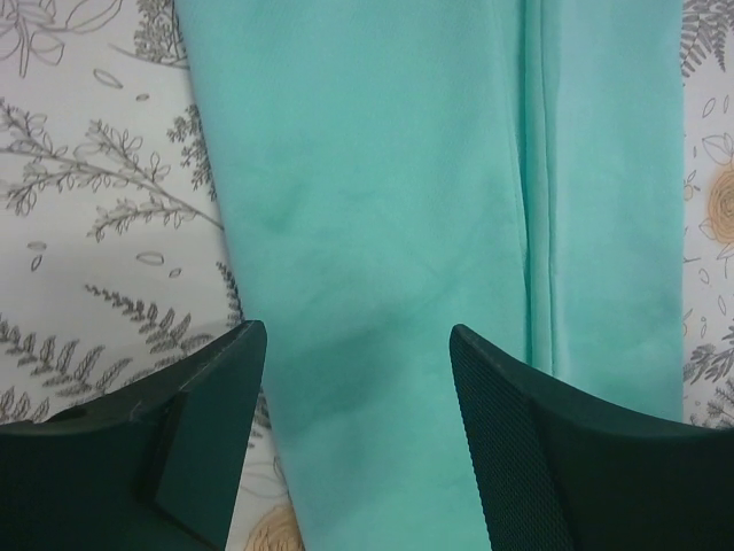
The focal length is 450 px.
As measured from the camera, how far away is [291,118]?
165mm

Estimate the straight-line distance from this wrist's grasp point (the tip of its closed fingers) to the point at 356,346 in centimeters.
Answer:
2.9

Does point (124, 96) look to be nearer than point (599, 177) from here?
Yes

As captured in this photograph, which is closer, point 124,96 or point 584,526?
point 584,526

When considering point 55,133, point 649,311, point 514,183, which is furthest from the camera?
point 649,311

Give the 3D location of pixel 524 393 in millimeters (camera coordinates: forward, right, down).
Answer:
(87, 32, 22)

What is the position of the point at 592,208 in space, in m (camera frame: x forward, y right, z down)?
(0.216, 0.113, -0.035)

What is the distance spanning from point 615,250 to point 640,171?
0.042 m

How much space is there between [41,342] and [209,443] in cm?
8.8

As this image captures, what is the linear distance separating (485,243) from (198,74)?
12.9 centimetres

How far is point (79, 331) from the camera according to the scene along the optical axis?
15.0 centimetres

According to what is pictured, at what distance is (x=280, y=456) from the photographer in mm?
177

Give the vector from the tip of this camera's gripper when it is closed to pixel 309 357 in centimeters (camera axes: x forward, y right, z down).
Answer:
(2.2, -1.7, 1.2)

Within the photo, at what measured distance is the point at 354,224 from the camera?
0.570ft

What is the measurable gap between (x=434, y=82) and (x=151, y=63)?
0.344ft

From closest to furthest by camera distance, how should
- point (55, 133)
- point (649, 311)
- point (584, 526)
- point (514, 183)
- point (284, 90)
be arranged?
point (584, 526), point (55, 133), point (284, 90), point (514, 183), point (649, 311)

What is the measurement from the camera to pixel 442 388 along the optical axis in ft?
0.640

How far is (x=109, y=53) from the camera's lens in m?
0.144

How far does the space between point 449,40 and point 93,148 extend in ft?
0.458

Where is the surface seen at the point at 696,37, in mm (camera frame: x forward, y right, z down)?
(228, 173, -124)

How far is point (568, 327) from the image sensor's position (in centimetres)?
21.8

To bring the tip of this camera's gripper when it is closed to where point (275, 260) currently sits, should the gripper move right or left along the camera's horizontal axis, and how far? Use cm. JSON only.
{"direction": "left", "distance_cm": 2.9}

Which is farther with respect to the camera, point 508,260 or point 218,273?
point 508,260

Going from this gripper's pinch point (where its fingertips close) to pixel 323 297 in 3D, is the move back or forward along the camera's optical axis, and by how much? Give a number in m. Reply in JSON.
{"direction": "forward", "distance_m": 0.023}

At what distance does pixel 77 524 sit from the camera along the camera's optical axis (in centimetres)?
5.7

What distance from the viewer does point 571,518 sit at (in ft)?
0.214
